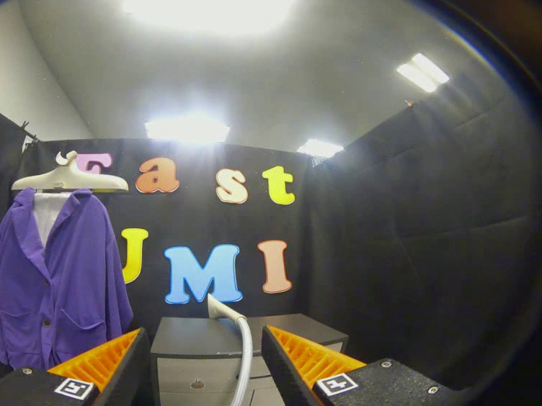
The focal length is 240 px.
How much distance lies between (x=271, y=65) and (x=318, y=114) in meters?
1.092

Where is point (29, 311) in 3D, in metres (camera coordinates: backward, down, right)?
(-0.263, 0.276, -0.529)

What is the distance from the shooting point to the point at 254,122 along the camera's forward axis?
10.109 feet

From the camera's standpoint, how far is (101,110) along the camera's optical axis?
223.0 centimetres

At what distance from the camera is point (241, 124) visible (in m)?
3.118

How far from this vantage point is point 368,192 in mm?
1032

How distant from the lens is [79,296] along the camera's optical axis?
348mm

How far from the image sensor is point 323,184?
1336 millimetres

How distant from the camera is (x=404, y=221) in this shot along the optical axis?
2.709 ft

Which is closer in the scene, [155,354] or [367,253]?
[155,354]

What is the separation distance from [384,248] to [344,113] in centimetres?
270.2

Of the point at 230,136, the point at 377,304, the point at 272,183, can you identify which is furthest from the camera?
the point at 230,136

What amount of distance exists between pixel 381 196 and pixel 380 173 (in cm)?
11.6

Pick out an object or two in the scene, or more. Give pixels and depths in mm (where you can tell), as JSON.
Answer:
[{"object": "purple jacket", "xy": [58, 279], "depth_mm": 331}, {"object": "pale hanger", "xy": [70, 177]}]

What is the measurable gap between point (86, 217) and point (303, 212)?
42.34 inches

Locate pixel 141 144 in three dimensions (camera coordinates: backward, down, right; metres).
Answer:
(-1.119, -0.394, -0.676)

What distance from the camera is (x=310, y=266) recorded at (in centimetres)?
115.9

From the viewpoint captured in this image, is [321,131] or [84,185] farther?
[321,131]
